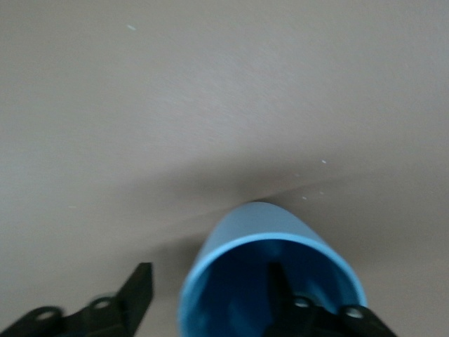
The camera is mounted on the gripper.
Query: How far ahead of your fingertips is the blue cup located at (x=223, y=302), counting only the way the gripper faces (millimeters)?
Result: Still 10 mm.
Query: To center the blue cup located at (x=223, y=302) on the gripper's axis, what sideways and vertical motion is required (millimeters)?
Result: Move the gripper 8 mm to the right and 24 mm down.
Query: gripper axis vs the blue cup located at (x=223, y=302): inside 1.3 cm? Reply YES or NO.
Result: NO
